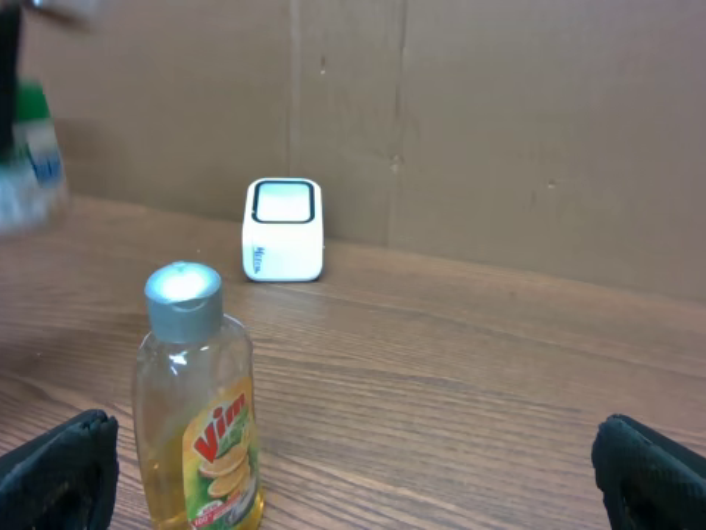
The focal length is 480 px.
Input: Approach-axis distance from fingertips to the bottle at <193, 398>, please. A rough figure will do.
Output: approx. 10 cm
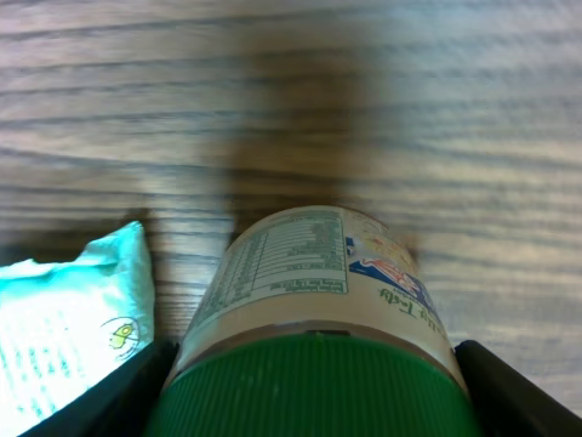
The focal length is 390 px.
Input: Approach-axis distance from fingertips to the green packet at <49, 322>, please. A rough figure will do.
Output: approx. 1 cm
